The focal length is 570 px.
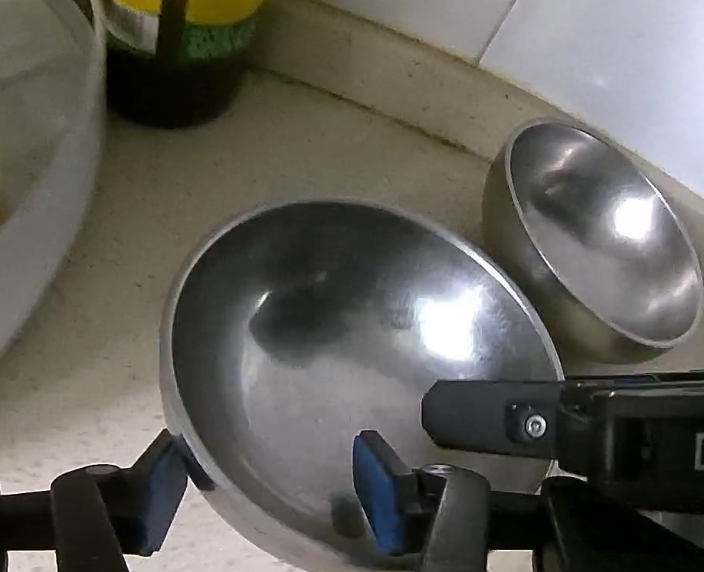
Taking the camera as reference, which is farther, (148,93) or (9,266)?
(148,93)

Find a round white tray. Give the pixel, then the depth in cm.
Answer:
[11, 283], 13.3 cm

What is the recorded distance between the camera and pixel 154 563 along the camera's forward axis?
0.151 m

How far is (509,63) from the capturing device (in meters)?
0.260

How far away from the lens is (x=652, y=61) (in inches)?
9.47

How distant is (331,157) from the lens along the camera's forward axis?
26.2 cm

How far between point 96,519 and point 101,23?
0.563 ft

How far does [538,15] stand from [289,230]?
0.167m

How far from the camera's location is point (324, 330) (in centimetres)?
18.3

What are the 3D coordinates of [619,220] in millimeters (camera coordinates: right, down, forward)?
(133, -33, 262)

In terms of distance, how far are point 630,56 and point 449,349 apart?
17.8 centimetres

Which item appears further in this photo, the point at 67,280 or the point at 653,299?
the point at 653,299

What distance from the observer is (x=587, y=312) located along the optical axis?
201mm

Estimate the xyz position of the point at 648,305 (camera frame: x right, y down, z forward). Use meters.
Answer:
(0.144, 0.008, 0.252)

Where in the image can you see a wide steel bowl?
(355, 360)

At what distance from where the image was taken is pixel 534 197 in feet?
0.847

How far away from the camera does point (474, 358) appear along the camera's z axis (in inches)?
7.21

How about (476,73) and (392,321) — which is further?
(476,73)

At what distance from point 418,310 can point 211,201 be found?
3.91 inches
